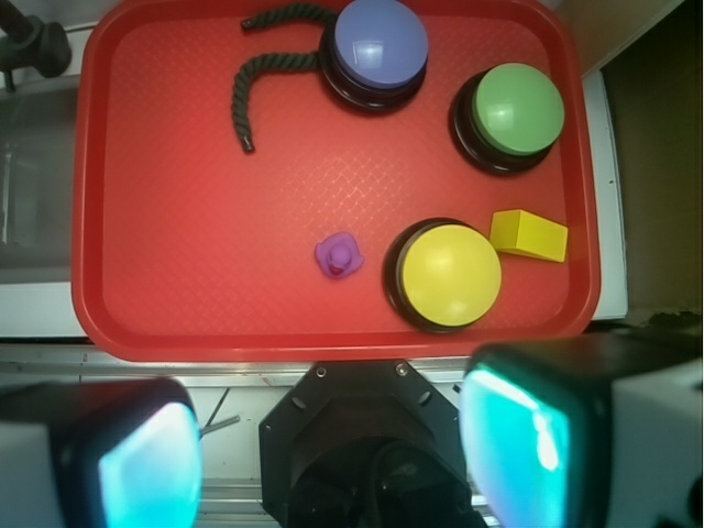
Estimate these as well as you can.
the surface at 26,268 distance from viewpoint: 11.1 inches.
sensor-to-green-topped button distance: 10.2 inches.
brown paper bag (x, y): Not in view.
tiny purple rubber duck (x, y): 339,255
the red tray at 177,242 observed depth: 11.0 inches.
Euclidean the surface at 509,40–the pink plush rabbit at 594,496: Not in this picture.
